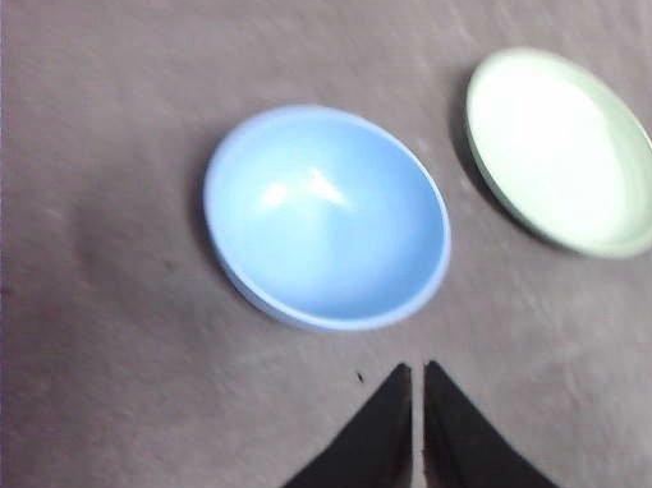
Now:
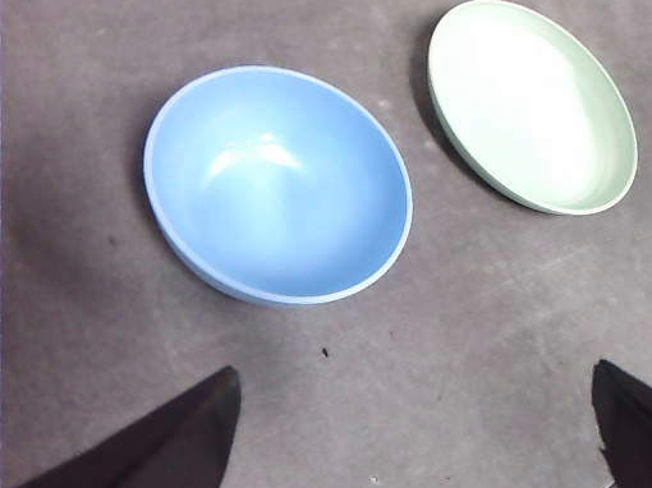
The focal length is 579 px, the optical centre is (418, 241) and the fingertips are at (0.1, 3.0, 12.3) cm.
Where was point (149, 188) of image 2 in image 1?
[209, 215]
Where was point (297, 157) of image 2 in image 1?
[344, 194]
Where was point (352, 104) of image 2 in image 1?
[397, 145]
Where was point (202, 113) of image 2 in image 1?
[260, 149]
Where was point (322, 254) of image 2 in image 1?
[365, 283]
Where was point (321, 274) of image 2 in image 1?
[361, 301]
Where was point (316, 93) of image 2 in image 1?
[364, 134]
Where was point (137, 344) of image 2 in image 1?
[186, 362]
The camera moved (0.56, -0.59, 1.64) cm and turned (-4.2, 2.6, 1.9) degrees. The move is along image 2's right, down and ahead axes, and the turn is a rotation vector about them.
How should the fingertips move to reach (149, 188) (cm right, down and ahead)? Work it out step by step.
In image 1: (209, 215)
Lens distortion: small
With the camera's turn undone = (209, 215) rotated by (4.2, -2.6, -1.9) degrees = (176, 179)
Parallax in x = 176 - 149 = 27 px
Pixels from centre = 176 - 418 = -242 px
Depth = (focal length * move right - pixels from centre * move ahead) / parallax = (579 * 0.56 - (-242) * 1.64) / 27 = (324.24 - (-396.88)) / 27 = 721.12 / 27 = 26.7 cm
Right of the camera = (x - centre x) * depth / focal length = (149 - 418) * 26.7 / 579 = -12.4 cm
Down from the camera = (y - centre y) * depth / focal length = (188 - 241) * 26.7 / 579 = -2.4 cm
Offset = (right, down, depth) - fingertips = (-12.4, -2.4, 26.7) - (0.1, 3.0, 12.3) = (-12.5, -5.4, 14.4) cm
If I closed now, would that point be between the fingertips? no
